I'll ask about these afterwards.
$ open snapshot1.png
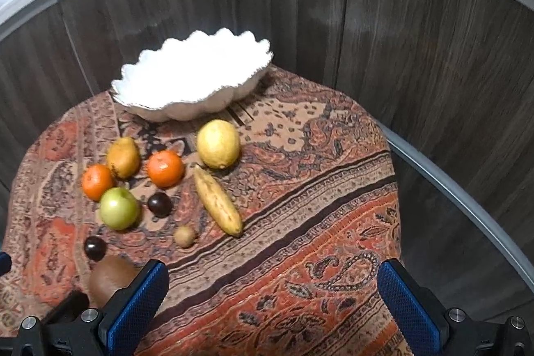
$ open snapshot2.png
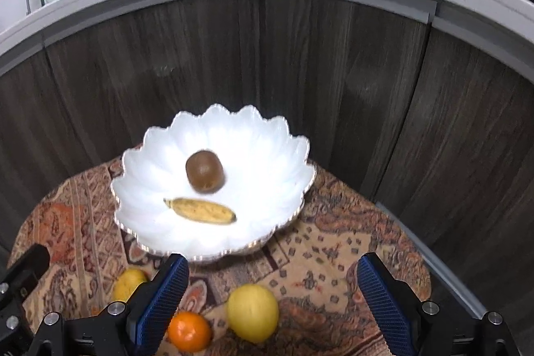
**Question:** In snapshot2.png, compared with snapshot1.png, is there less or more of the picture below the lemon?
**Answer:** less

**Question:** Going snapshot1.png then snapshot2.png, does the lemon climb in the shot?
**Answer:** no

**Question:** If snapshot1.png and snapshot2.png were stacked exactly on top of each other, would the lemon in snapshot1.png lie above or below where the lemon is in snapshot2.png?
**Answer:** above

